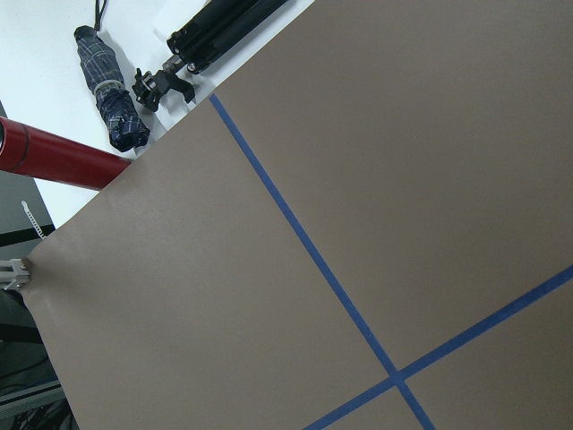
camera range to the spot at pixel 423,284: 16.8 inches
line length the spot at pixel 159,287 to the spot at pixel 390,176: 12.6 inches
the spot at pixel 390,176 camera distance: 17.7 inches
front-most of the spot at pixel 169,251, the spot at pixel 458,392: The spot at pixel 458,392
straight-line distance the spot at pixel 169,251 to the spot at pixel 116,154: 10.4 inches
